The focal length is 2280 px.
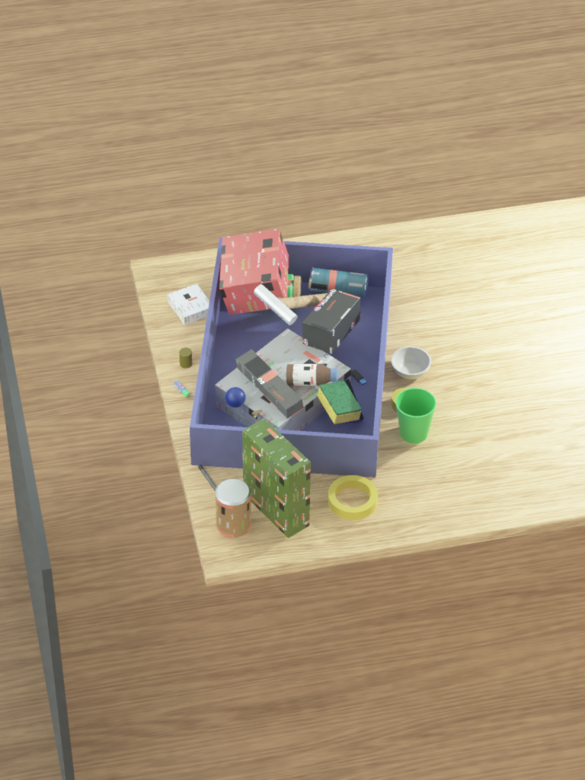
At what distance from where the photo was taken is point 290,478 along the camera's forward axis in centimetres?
464.6

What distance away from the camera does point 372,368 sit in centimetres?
512.1

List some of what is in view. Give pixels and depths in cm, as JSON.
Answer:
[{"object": "ball", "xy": [235, 397], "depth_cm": 491.3}, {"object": "box", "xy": [331, 321], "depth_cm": 503.3}]

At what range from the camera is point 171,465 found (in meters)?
6.088

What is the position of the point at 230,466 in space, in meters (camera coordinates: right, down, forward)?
(-0.134, 0.165, 4.912)

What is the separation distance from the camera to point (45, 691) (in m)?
5.574

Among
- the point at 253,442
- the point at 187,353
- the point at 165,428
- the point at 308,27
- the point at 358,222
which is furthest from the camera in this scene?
the point at 308,27

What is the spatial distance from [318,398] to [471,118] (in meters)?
2.349

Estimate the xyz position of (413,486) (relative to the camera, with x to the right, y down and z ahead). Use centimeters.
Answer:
(26.0, 20.6, 488.1)

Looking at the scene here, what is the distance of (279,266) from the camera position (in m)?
5.100

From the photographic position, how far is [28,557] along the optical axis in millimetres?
5420

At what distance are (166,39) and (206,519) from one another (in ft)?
9.581

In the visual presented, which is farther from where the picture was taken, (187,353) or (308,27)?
(308,27)

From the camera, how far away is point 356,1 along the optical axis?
24.647 feet

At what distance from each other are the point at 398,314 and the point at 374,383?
231 mm

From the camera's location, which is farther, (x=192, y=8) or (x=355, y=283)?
(x=192, y=8)

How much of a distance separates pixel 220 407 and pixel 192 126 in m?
2.218

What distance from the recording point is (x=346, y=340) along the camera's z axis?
5183 millimetres
